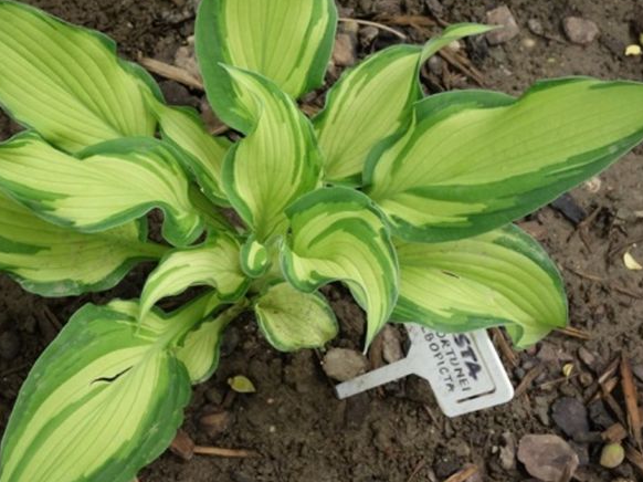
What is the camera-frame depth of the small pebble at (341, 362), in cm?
62.4
